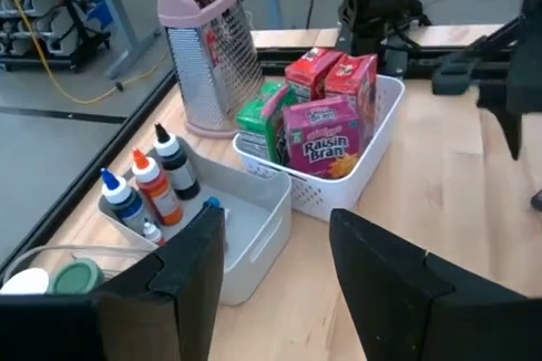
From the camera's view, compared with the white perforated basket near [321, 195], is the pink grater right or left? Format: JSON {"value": "left"}
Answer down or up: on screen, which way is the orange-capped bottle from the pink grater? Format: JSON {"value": "down"}
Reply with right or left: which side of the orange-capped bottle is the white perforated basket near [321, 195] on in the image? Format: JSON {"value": "right"}
